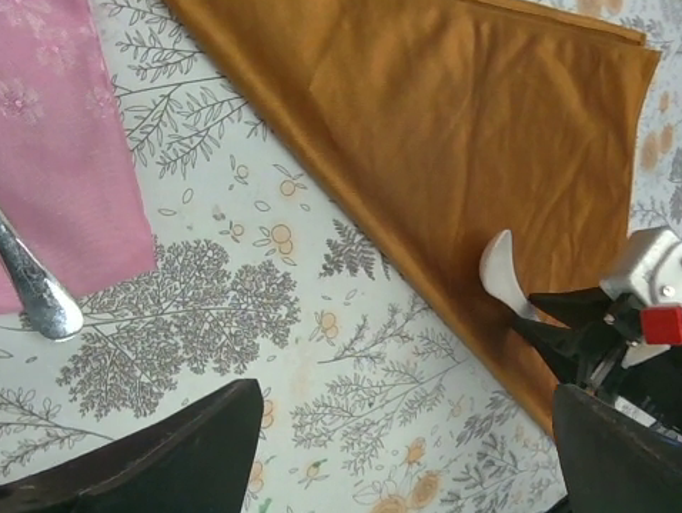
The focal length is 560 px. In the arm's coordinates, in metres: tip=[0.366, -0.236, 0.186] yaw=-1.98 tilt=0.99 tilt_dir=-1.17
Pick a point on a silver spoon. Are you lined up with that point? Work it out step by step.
Silver spoon: pixel (52, 310)
Where the gripper would land if lowered vertically: (159, 311)
Error right in the image ≈ -0.044 m
Error up in the image ≈ 0.007 m
Image right, in the arm's axes = (cos(yaw), sin(yaw)) = (cos(-1.98), sin(-1.98)) = (-0.398, -0.917)
Image up, in the arm's axes = (-sin(yaw), cos(yaw)) = (0.917, -0.398)
Move = error right · image right + error up · image up = -0.044 · (-0.398, -0.917) + 0.007 · (0.917, -0.398) = (0.024, 0.038) m
New position = tip + move = (0.366, -0.236) + (0.024, 0.038) = (0.390, -0.198) m
Distance to move = √(0.024² + 0.038²) = 0.045 m
Lined up (within 0.02 m)? 0.045 ≥ 0.02, so no
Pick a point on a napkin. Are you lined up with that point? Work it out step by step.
Napkin: pixel (457, 113)
Where the gripper would land if lowered vertically: (159, 311)
Error right in the image ≈ 0.197 m
Error up in the image ≈ 0.105 m
Image right, in the arm's axes = (cos(yaw), sin(yaw)) = (cos(-1.98), sin(-1.98)) = (-0.398, -0.917)
Image up, in the arm's axes = (-sin(yaw), cos(yaw)) = (0.917, -0.398)
Move = error right · image right + error up · image up = 0.197 · (-0.398, -0.917) + 0.105 · (0.917, -0.398) = (0.018, -0.222) m
New position = tip + move = (0.366, -0.236) + (0.018, -0.222) = (0.384, -0.458) m
Distance to move = √(0.018² + (-0.222)²) = 0.223 m
Lined up (within 0.02 m)? 0.223 ≥ 0.02, so no
